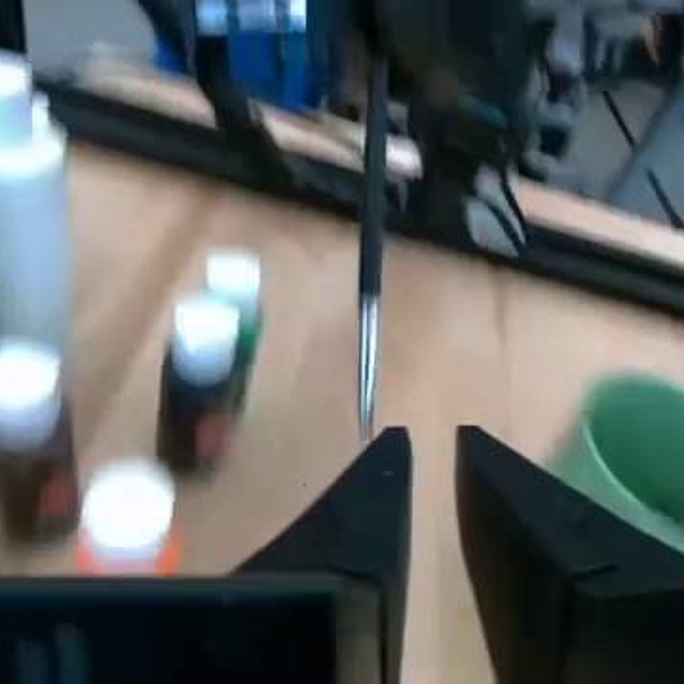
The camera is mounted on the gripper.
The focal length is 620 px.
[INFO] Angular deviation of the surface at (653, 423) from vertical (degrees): 17°
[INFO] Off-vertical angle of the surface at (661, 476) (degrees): 9°
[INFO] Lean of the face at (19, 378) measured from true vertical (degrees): 84°
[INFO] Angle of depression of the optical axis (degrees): 43°
